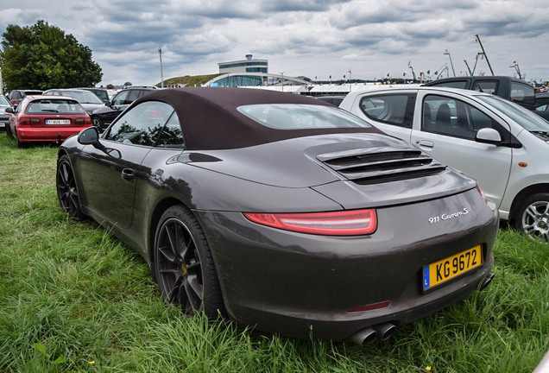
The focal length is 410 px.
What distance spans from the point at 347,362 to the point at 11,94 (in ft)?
94.1

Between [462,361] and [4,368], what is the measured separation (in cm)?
214

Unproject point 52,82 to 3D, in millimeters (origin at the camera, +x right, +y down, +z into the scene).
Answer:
(-26309, -12312, 48875)

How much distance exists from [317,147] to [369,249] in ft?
2.29

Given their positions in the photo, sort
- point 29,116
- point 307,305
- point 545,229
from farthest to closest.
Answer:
point 29,116
point 545,229
point 307,305

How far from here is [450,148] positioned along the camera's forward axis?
4383 millimetres

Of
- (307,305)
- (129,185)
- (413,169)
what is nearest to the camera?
(307,305)

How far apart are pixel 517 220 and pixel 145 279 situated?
3315mm

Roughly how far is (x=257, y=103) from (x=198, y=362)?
5.20 ft

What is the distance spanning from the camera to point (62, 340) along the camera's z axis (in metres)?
2.07

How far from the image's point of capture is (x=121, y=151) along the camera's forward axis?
3051 mm

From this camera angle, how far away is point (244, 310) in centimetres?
184

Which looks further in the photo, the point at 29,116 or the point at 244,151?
the point at 29,116

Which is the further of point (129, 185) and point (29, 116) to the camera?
point (29, 116)

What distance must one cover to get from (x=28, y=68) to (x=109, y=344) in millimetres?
56798

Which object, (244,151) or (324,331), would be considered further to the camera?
(244,151)

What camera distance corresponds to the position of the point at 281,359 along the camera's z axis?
1.87 meters

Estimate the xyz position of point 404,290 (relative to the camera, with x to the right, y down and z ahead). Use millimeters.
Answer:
(548, 439, 1741)

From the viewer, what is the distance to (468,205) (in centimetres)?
202

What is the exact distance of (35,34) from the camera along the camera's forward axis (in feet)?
179

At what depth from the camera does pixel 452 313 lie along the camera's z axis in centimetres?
231

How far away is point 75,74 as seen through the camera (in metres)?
50.3

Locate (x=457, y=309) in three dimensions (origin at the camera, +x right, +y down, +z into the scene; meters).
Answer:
(1.03, 0.70, 2.33)
